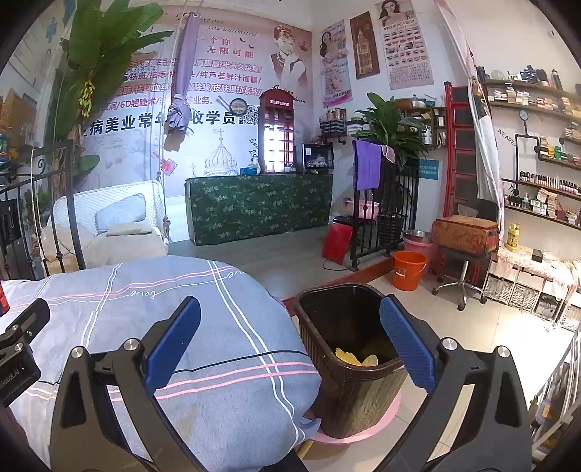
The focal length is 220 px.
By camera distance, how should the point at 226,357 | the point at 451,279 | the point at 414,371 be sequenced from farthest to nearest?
the point at 451,279, the point at 226,357, the point at 414,371

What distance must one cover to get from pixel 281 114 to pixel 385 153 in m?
1.828

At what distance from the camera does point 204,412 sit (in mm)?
168

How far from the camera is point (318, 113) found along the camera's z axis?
3.045m

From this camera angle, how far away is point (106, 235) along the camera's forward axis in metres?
1.215

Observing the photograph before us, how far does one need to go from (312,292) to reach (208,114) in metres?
2.701

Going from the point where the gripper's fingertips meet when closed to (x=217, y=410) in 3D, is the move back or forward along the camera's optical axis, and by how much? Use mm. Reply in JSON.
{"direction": "forward", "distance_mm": 45}

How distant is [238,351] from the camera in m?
0.267

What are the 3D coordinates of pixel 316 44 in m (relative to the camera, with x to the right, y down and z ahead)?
(0.399, -3.222, 2.735)

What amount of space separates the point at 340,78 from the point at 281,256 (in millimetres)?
2603

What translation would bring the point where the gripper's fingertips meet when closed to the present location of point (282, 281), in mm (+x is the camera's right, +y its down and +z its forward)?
(-72, 288, 1435)

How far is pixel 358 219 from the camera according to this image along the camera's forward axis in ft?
5.335

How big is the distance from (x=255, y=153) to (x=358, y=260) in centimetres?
195.3

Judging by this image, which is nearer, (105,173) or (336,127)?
(105,173)

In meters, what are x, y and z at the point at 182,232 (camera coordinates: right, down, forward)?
(-1.357, -0.047, 2.535)

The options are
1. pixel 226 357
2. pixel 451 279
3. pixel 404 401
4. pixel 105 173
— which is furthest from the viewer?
pixel 105 173

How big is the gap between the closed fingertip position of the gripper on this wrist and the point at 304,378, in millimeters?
202

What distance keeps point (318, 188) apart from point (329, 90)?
1.521m

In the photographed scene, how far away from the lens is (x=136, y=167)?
205.4cm

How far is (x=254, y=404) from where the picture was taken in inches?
7.61

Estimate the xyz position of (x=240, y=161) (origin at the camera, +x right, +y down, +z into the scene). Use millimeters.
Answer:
(-678, -969, 2748)

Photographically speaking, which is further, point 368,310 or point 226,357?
point 368,310

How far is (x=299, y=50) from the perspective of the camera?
2745mm

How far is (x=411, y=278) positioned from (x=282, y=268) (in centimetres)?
104.1

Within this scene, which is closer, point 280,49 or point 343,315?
point 343,315

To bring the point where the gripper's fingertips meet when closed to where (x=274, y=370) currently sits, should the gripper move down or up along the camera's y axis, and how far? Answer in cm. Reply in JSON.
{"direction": "down", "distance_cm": 13.3}

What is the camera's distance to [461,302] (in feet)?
4.034
